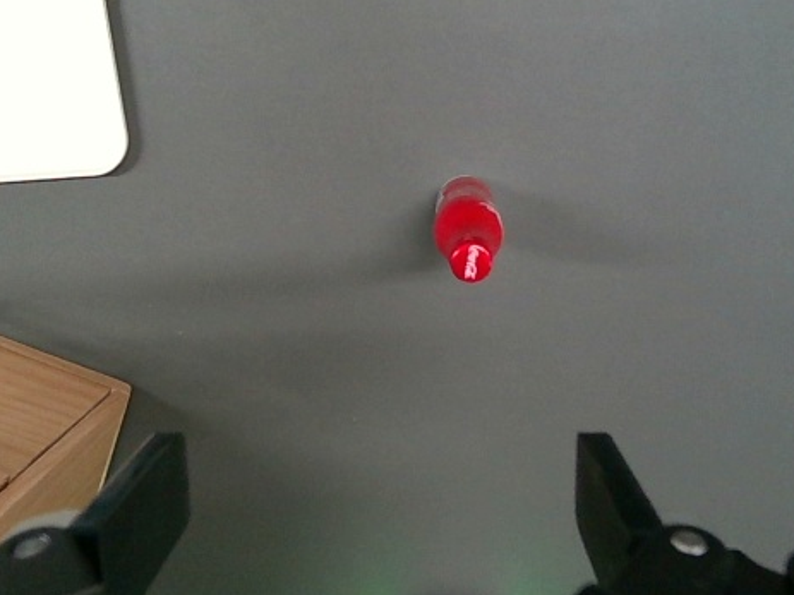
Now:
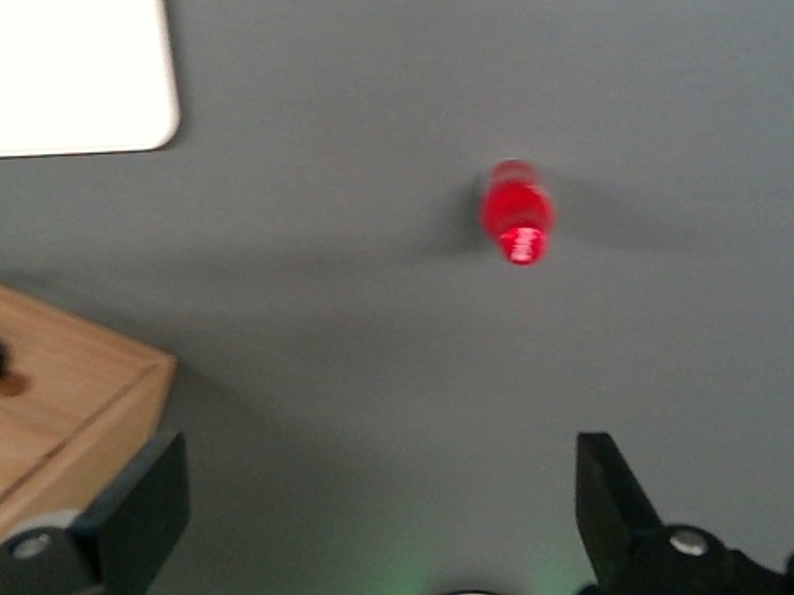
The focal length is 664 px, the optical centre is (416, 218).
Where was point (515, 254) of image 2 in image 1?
[468, 271]
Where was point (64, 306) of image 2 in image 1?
[16, 336]
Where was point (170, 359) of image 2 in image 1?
[125, 387]
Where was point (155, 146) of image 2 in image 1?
[106, 172]
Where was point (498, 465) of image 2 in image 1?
[462, 482]
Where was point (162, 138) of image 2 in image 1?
[114, 163]
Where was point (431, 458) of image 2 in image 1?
[395, 478]
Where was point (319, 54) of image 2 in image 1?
[271, 76]
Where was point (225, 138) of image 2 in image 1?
[178, 161]
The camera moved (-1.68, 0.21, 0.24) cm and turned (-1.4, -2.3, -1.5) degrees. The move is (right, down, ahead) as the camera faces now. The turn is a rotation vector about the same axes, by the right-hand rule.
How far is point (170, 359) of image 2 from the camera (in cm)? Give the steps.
Same point in image 1: (125, 387)
Lens distortion: small
Corrected for the turn = (125, 387) rotated by (1.4, 2.3, 1.5) degrees = (154, 360)
Shift in x = 154 - 170 = -16 px
Pixels from centre = 154 - 416 = -262 px
Depth = (focal length × move right - pixels from centre × move ahead) / shift = (664 × (-1.68) - (-262) × 0.24) / (-16) = (-1115.52 - (-62.88)) / (-16) = -1052.64 / (-16) = 65.8 cm
